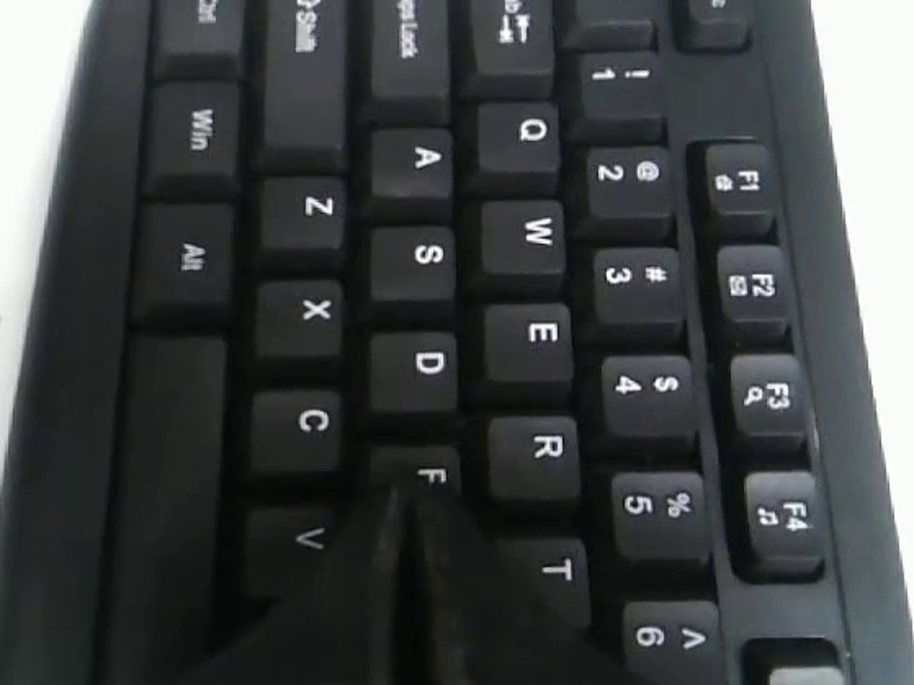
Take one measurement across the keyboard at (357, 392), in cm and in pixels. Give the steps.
Real size ≈ 14.4 cm
Edges: (18, 392), (870, 392)
Size in the image = 870 - 18 = 852 px
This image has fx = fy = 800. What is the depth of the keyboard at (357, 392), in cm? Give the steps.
Distance = focal length · real size / size in the image = 800 · 14.4 / 852 = 13.5 cm
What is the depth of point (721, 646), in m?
0.12
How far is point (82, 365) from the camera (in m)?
0.14
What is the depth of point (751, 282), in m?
0.14
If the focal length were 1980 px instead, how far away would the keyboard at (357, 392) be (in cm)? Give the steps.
Distance = focal length · real size / size in the image = 1980 · 14.4 / 852 = 33.5 cm
